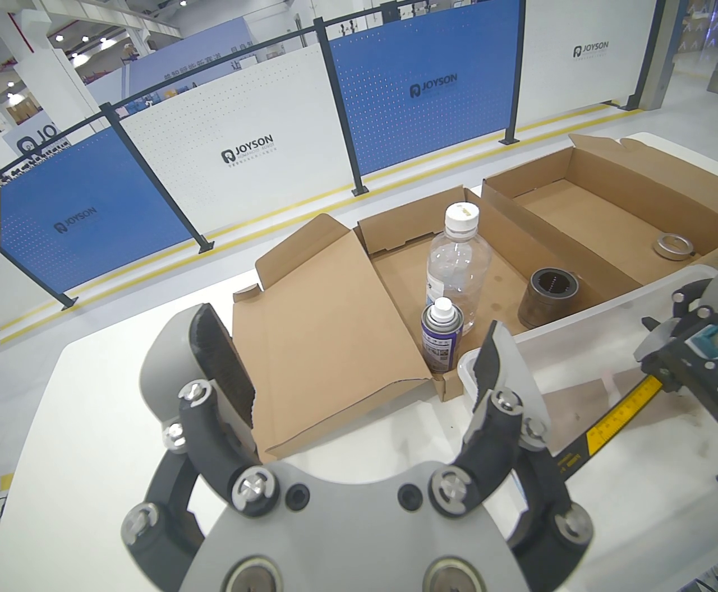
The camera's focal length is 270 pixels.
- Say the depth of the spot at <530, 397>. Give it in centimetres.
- Seen from the camera, the spot at <530, 397> lies at a depth of 9 cm.
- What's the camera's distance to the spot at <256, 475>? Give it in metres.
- From the lens, the spot at <256, 475> is about 0.06 m away.
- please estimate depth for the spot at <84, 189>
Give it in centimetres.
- The distance between the lens and the spot at <84, 189> is 186 cm.
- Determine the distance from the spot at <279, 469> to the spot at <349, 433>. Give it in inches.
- Taking depth into account, the spot at <279, 469> and the spot at <349, 433> are 11 in apart.
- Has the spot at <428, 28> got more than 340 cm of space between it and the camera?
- No
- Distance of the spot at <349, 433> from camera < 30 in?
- Yes
